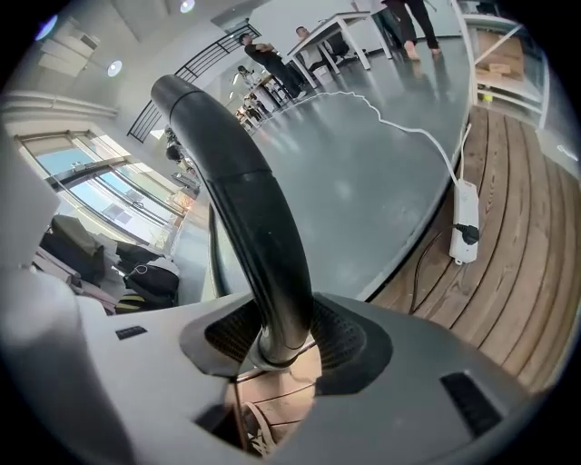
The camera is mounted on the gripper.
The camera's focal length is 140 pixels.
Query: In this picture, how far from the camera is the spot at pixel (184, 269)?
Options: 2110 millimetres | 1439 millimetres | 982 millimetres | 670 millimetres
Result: 982 millimetres
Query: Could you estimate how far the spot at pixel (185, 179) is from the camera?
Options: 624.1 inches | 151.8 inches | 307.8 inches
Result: 151.8 inches
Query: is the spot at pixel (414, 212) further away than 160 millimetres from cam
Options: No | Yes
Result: Yes
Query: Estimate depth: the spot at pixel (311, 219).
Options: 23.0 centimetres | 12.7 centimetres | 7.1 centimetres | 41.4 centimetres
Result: 41.4 centimetres
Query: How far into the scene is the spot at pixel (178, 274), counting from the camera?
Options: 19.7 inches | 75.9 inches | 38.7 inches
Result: 38.7 inches
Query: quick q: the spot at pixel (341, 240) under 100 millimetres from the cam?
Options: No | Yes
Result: No
